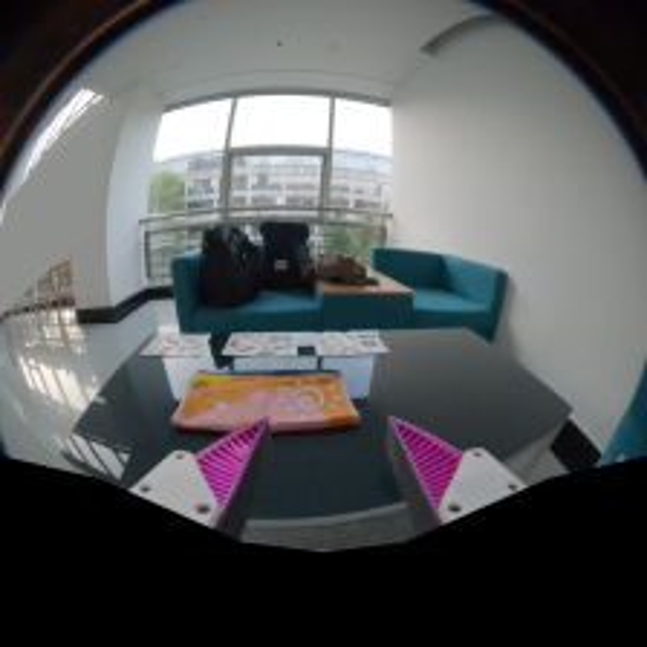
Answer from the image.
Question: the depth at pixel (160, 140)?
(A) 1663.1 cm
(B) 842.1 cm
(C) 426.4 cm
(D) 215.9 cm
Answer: (D) 215.9 cm

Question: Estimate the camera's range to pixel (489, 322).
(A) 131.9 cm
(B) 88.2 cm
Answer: (A) 131.9 cm

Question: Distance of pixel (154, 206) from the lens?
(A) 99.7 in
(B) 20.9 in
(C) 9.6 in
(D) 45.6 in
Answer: (A) 99.7 in

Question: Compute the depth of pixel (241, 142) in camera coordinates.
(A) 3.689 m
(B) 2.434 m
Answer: (B) 2.434 m

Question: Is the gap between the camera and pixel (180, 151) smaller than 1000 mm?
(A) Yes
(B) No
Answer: (B) No

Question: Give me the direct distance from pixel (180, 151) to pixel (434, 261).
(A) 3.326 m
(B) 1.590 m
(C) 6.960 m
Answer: (A) 3.326 m

